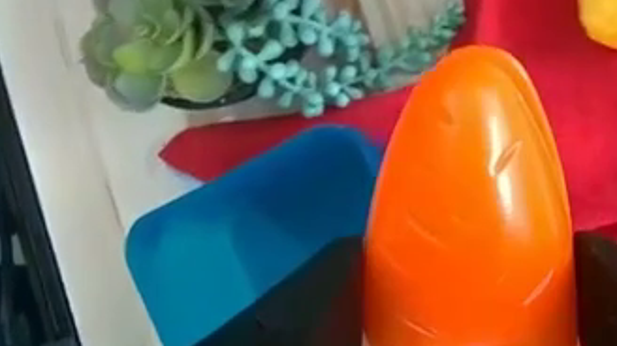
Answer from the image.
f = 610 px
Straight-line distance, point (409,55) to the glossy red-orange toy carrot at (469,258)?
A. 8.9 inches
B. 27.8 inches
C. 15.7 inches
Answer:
A
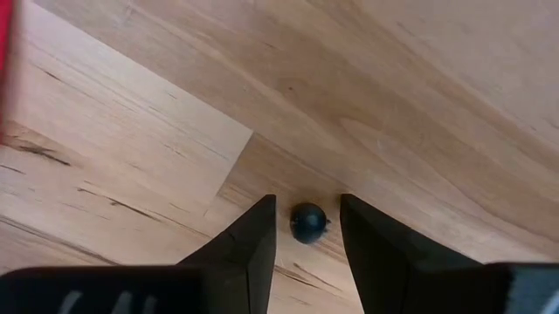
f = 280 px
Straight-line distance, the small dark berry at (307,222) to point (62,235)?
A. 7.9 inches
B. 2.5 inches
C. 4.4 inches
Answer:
C
